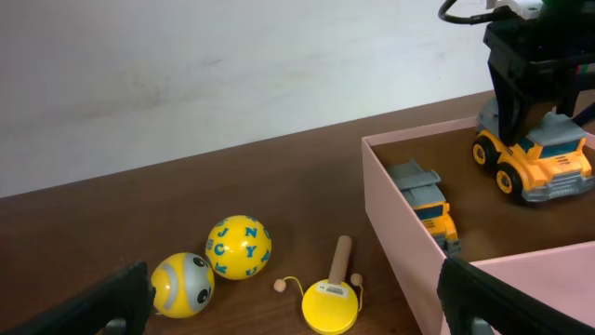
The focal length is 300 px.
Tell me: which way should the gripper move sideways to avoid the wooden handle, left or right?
left
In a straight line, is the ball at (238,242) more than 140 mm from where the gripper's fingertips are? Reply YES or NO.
YES
